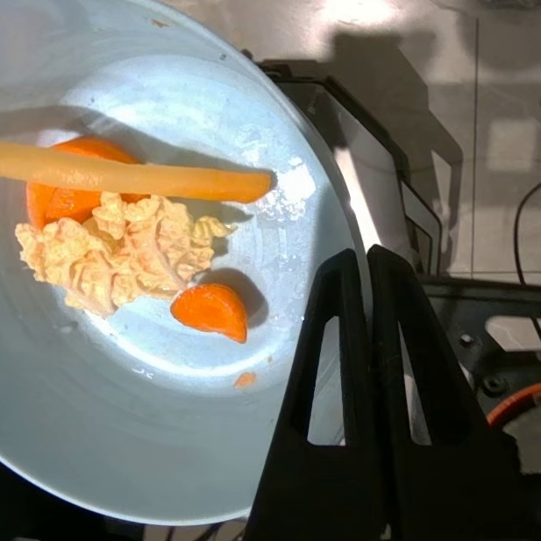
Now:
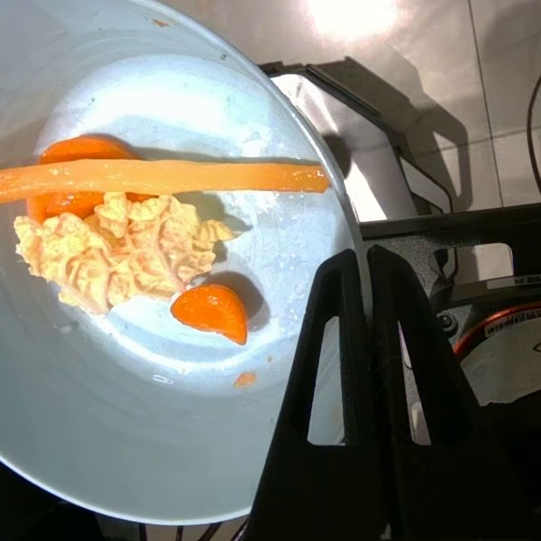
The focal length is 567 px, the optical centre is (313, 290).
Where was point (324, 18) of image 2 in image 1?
hidden
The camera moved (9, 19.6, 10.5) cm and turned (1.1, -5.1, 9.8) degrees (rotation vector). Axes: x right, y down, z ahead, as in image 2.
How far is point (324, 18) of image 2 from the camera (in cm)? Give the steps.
Same point in image 1: hidden, so can't triangulate
Estimated depth ~ 98.6 cm
